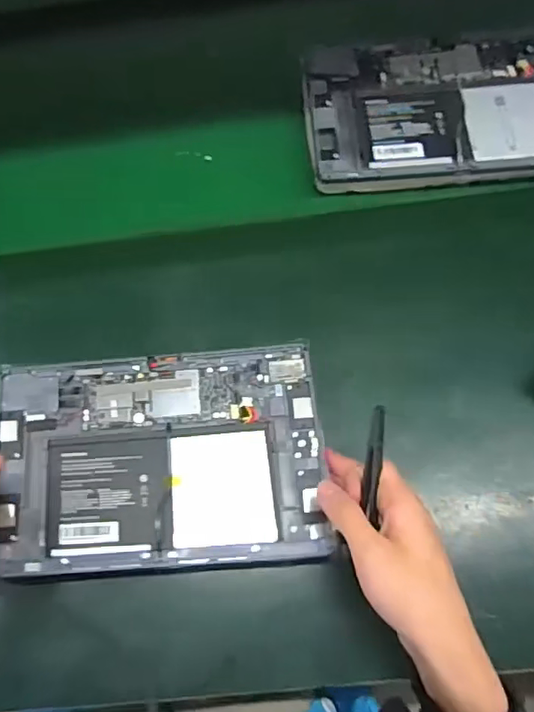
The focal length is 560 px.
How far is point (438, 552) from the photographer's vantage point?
350 mm

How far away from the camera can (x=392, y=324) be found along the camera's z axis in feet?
1.646

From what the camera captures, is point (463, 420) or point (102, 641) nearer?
point (102, 641)

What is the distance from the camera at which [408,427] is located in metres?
0.466

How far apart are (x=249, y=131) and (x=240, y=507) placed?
1.280 feet

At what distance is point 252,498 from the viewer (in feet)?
1.376

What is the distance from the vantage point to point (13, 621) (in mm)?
405

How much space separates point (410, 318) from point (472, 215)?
0.363ft

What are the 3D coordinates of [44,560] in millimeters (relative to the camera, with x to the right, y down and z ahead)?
(-167, 154, 393)

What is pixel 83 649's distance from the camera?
39.8cm

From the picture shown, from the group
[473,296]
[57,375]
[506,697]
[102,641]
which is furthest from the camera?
[473,296]

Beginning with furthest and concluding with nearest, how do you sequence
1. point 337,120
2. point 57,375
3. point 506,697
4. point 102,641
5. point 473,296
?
point 337,120
point 473,296
point 57,375
point 102,641
point 506,697

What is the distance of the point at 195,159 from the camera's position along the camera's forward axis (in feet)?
1.912

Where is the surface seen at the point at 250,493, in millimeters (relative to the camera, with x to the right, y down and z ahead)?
(-14, 106, 421)

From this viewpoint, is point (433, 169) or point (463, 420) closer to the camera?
point (463, 420)

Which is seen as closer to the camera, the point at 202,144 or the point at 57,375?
the point at 57,375

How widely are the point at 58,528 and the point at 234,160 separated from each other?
1.275ft

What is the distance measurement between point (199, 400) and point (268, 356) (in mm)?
67

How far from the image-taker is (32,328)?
510 mm

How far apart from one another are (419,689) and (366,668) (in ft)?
0.140

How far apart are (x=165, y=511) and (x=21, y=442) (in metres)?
0.130

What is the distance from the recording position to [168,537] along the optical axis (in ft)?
1.323

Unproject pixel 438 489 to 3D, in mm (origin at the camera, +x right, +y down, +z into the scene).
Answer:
(129, 105, 449)
